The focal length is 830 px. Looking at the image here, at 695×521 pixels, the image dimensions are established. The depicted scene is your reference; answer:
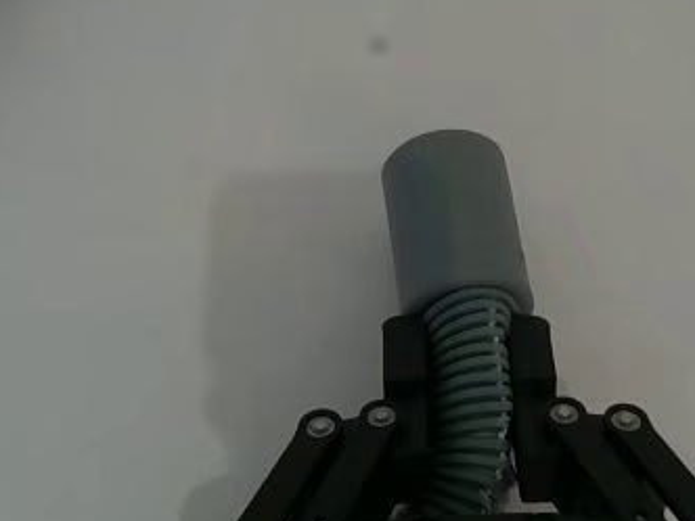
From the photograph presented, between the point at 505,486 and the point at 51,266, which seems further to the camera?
the point at 51,266

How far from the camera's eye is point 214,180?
0.20m

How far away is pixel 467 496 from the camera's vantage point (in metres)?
0.15

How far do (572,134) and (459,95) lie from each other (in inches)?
1.20

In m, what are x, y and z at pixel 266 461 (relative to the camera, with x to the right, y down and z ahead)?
(-0.015, 0.040, 0.165)

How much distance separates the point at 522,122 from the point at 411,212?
0.05m

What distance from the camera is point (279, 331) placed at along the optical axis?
7.01 inches

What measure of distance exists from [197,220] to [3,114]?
5.8cm

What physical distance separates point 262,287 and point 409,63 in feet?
0.24

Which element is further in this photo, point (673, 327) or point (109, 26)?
point (109, 26)

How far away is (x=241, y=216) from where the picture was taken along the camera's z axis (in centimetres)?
19.2

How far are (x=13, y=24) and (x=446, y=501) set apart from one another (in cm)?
16.3

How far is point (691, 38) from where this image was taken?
0.710ft

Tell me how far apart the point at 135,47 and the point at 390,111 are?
6.8cm

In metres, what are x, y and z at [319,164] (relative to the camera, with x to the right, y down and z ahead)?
(-0.006, -0.023, 0.198)

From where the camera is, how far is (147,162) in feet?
0.65

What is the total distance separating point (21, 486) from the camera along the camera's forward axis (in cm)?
16.4

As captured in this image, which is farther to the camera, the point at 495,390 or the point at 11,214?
the point at 11,214

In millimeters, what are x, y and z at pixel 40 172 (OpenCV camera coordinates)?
(-71, -21, 198)

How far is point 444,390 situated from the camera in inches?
6.28

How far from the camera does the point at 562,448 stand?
0.15 m
